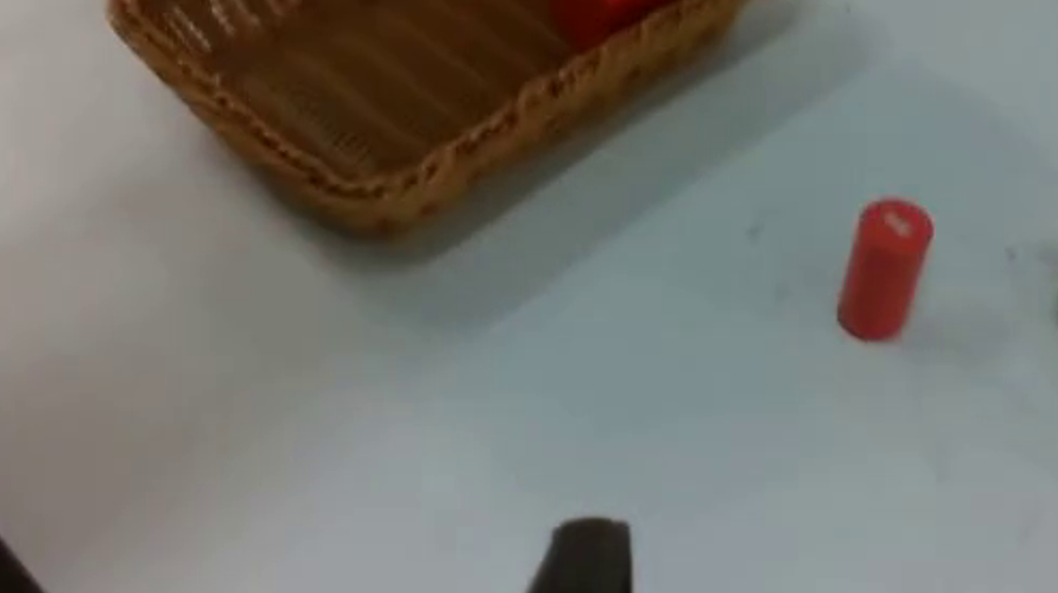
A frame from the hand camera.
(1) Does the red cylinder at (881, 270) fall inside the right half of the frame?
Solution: yes
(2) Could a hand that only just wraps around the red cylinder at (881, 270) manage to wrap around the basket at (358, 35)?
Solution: no
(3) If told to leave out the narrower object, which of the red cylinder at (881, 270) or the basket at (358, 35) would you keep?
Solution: the basket
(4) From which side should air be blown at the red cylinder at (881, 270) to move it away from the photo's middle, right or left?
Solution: left
